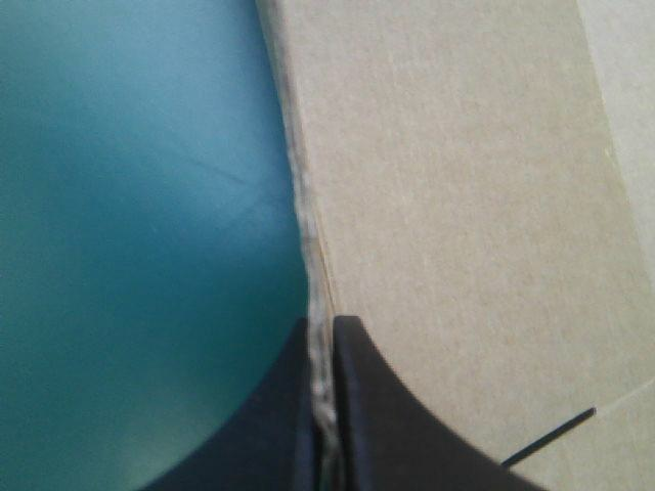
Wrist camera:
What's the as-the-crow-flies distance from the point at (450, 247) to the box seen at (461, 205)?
That's roughly 2.1 cm.
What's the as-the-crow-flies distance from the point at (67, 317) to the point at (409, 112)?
That's roughly 18.5 cm.
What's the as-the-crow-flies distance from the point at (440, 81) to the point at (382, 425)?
That's roughly 20.6 cm.
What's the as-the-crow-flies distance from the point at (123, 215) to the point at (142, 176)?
That's roughly 2.0 cm.
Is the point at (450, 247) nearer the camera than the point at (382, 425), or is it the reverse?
Closer: the point at (382, 425)
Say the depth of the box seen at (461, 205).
24.4 cm, roughly.
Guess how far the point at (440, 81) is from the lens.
Looks like 24.8 cm.
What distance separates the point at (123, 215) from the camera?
It's about 23.6 cm away.
